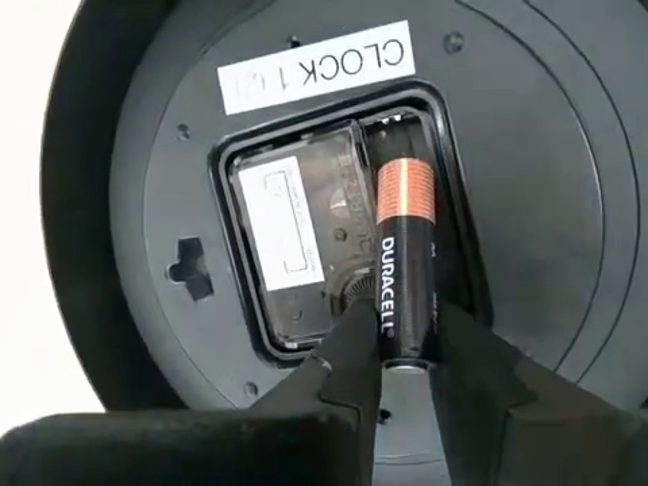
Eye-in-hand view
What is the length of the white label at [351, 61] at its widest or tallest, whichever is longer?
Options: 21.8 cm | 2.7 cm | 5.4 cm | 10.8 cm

5.4 cm

